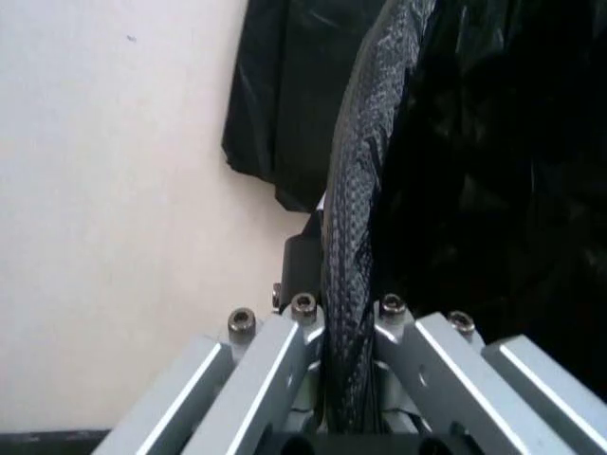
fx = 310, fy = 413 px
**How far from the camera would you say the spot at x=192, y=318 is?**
18.1 in.

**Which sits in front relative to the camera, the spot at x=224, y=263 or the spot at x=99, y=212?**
The spot at x=99, y=212.

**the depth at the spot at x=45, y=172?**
13.9 in.

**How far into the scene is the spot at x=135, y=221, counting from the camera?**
15.6 in.

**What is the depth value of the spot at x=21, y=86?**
12.7 in.

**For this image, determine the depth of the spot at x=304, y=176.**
15.4 in.

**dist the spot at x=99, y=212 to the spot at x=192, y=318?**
6.6 in.

